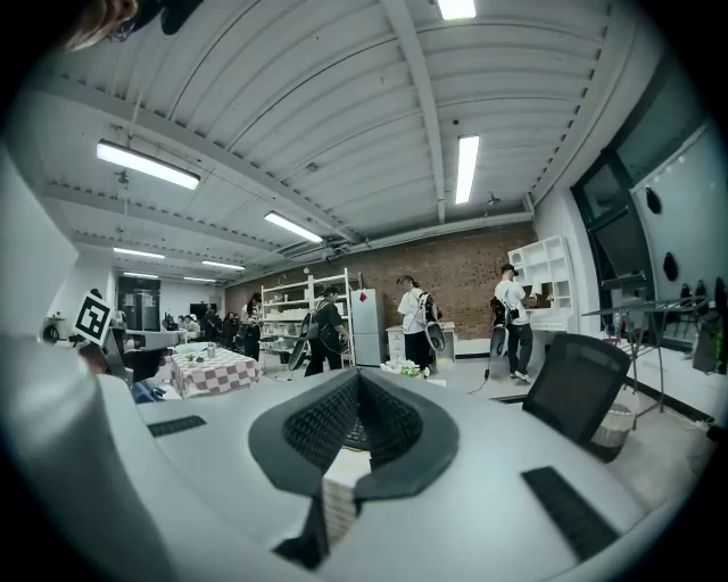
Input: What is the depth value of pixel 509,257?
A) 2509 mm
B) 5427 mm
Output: A
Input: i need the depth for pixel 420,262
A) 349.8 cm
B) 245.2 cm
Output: A
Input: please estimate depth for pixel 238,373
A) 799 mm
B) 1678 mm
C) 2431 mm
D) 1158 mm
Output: D
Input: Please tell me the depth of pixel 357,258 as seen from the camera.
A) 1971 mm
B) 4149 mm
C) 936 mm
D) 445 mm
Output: B
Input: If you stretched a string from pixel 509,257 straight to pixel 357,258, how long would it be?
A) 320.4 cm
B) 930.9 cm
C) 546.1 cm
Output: A
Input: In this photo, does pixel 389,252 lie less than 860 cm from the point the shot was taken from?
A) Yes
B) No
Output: A
